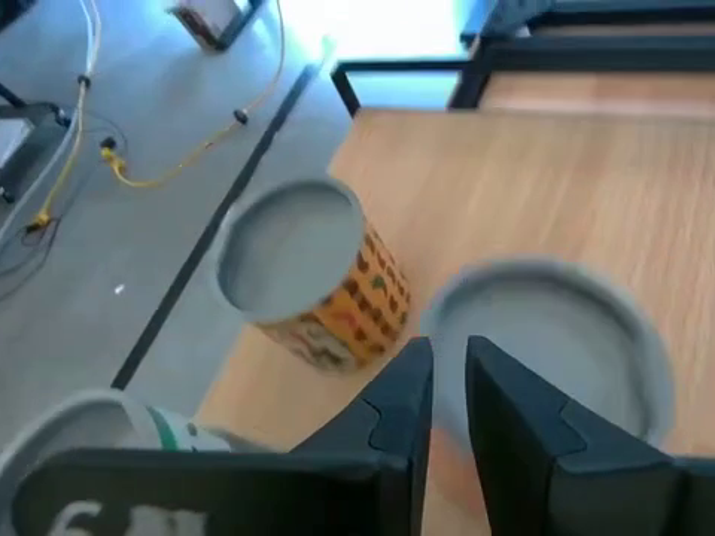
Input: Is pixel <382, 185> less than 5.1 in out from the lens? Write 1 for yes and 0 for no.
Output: 0
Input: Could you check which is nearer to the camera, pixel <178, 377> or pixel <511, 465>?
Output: pixel <511, 465>
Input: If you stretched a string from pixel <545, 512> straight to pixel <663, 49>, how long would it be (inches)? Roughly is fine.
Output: 18
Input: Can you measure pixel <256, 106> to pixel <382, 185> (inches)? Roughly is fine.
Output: 82
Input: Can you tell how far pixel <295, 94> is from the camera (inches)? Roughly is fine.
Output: 82
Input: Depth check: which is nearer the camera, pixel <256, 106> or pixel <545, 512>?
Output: pixel <545, 512>
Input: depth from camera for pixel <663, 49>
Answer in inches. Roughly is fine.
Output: 16
